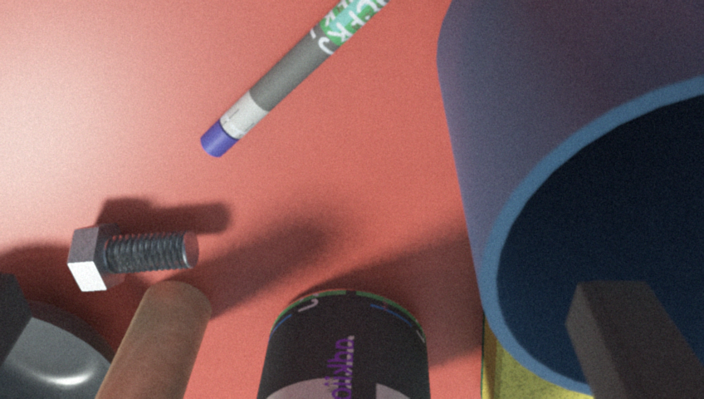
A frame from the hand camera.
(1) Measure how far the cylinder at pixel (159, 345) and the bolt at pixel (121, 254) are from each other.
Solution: About 3.9 centimeters, straight-line.
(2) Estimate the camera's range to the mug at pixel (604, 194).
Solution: Looks like 18.3 centimeters.
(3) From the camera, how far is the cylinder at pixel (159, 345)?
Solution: Somewhere near 23.3 centimeters.
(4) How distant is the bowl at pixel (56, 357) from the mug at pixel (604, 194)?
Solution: Around 26.2 centimeters, point to point.
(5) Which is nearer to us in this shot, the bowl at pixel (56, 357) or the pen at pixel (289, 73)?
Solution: The pen.
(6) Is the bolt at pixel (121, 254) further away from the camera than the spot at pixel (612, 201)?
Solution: yep
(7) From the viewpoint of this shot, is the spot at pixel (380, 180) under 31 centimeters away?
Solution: yep
